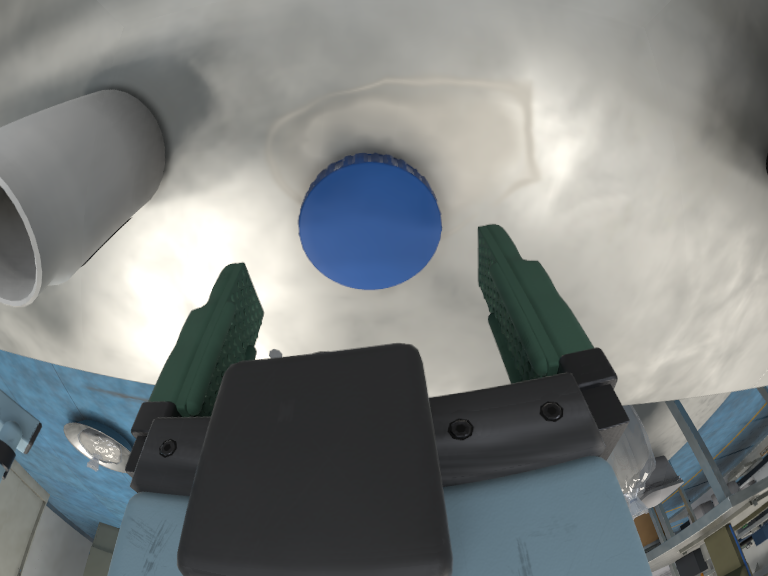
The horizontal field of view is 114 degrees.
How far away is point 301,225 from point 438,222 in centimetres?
6.7

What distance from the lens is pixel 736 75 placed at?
145mm

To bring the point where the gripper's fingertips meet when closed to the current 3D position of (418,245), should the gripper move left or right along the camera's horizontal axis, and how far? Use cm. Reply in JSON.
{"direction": "right", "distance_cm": 2.6}

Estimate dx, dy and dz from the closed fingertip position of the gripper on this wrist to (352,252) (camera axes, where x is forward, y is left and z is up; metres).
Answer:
(0.036, 0.007, 0.011)

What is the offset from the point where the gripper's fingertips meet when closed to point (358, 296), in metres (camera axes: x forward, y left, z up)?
(0.073, 0.007, -0.012)

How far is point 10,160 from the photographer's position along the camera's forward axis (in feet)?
0.26

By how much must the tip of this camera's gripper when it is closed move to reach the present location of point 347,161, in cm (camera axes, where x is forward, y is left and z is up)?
(1.4, 0.8, 5.2)

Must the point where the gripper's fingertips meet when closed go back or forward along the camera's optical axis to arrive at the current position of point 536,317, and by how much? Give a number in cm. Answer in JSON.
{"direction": "back", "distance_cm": 5.7}

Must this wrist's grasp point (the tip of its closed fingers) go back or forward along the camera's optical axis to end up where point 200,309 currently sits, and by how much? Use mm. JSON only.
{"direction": "back", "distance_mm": 32}

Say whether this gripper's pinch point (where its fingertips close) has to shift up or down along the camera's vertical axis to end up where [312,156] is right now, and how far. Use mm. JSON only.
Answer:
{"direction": "up", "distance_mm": 58}

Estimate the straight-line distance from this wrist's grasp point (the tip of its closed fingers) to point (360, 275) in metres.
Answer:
0.04

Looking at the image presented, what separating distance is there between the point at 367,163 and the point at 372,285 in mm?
67

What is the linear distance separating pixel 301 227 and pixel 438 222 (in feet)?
0.22

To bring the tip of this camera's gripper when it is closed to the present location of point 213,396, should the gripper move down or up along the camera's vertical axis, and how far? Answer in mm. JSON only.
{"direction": "down", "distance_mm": 41}

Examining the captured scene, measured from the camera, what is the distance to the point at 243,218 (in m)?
0.20

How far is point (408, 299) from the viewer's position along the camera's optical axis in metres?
0.23

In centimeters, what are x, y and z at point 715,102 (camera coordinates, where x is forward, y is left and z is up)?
(15.8, -20.8, 11.6)

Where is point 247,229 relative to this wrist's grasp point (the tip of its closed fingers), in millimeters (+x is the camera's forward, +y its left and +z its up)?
(44, 67, 25)

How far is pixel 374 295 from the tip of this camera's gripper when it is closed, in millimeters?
74

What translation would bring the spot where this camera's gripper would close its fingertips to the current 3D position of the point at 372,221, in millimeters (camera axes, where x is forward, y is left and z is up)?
(27, -3, 25)
